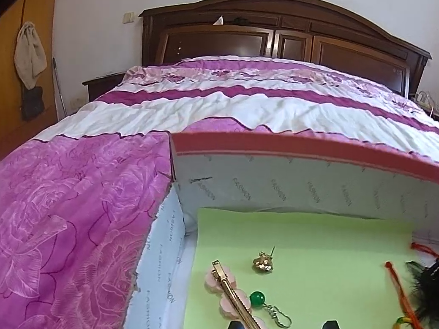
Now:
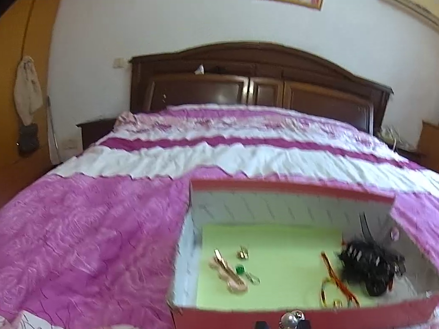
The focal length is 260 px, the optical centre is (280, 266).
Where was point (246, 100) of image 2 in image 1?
[270, 54]
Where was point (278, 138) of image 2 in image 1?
[308, 91]
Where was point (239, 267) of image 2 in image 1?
[255, 295]
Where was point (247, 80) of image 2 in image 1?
[272, 32]
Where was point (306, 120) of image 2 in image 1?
[338, 76]
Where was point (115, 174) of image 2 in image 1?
[102, 132]
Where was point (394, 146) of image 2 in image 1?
[431, 113]
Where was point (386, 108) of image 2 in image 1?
[423, 74]
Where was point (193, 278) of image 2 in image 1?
[177, 311]
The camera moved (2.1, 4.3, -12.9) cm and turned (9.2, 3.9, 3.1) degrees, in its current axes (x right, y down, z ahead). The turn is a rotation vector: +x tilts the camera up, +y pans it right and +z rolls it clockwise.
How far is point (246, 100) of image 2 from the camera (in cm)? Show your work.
Match in image 1: (270, 54)
Lens distortion: too large to triangulate
Depth by eye ≈ 153.8 cm
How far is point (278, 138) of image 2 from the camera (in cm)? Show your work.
Match in image 1: (308, 91)
Lens distortion: too large to triangulate
Depth by eye ≈ 92.9 cm
